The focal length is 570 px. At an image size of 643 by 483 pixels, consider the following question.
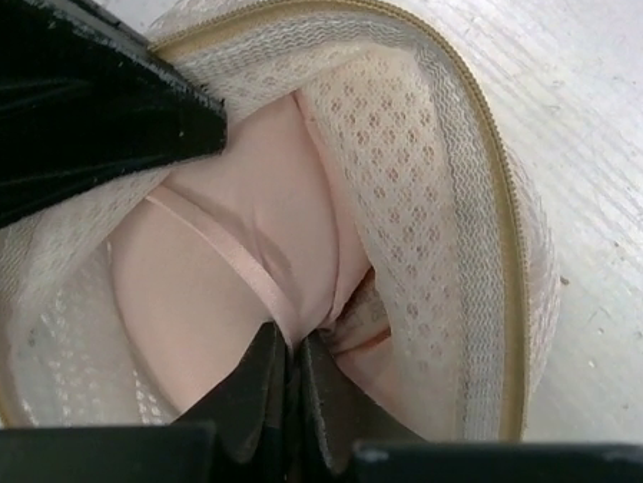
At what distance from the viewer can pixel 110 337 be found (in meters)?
0.153

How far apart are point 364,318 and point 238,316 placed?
1.23 inches

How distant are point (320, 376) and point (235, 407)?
0.021m

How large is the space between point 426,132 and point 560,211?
0.096 m

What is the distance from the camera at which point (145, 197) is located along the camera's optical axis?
143 mm

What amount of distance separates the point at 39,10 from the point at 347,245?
0.258 feet

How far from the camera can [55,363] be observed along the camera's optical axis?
14.5 centimetres

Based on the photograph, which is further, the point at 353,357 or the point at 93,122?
the point at 353,357

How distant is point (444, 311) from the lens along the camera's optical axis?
0.402 ft

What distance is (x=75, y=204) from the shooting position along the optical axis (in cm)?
13.1

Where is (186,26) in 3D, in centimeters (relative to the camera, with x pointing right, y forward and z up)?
(-3.0, 12.5, 4.8)

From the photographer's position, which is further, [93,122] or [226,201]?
[226,201]

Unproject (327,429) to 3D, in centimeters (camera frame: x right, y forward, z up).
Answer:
(0.1, 7.7, -2.6)

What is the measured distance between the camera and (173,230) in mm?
144

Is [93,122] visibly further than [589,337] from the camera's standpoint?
No

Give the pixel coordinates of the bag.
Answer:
[436, 175]

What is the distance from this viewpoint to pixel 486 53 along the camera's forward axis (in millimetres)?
202

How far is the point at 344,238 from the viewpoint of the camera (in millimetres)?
134
